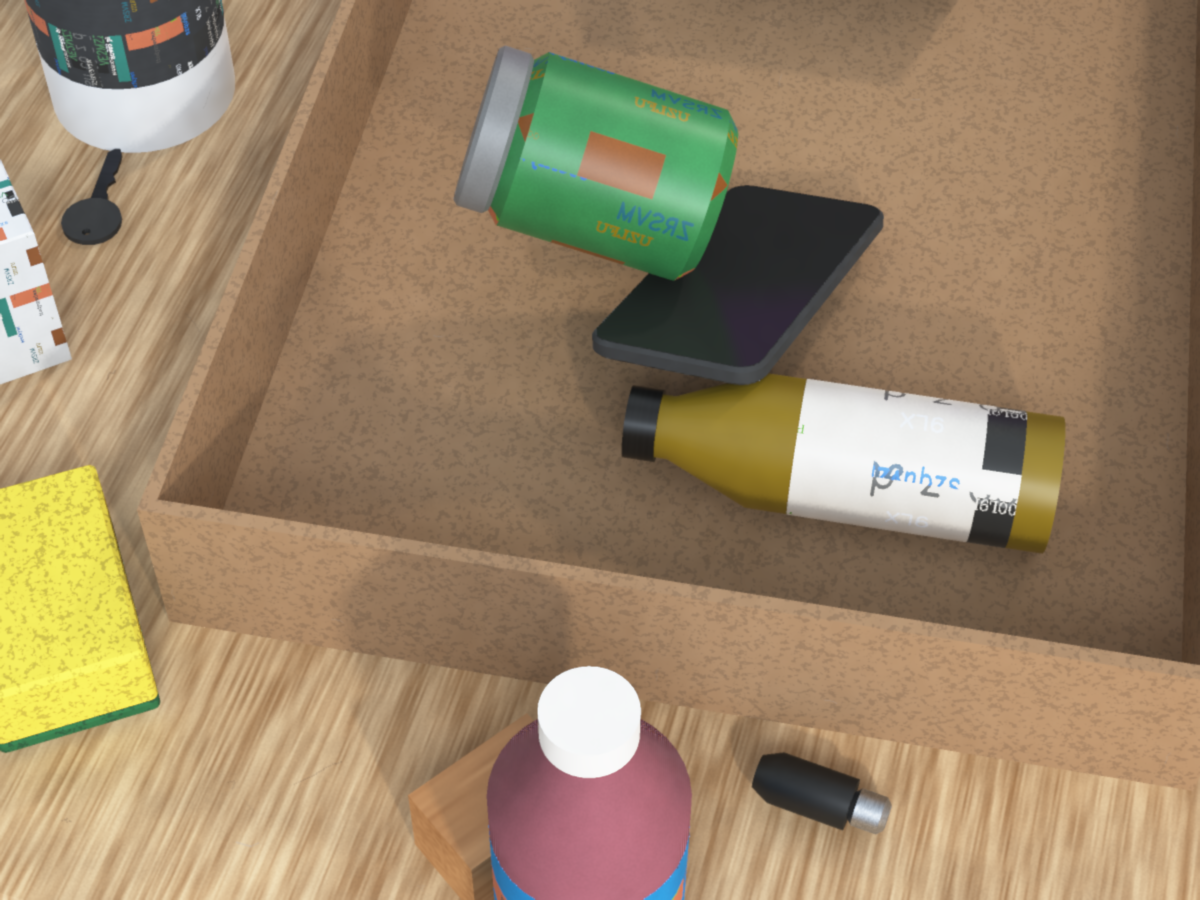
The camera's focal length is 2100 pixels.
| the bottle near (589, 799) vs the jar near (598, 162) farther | The jar. |
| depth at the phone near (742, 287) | 883 mm. |
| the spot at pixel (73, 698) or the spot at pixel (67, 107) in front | The spot at pixel (73, 698). |
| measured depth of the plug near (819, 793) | 765 mm. |
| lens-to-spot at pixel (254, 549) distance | 779 mm. |
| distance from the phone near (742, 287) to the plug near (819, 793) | 228 mm. |
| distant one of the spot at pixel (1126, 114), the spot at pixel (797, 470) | The spot at pixel (1126, 114). |
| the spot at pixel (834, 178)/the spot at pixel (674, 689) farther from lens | The spot at pixel (834, 178). |
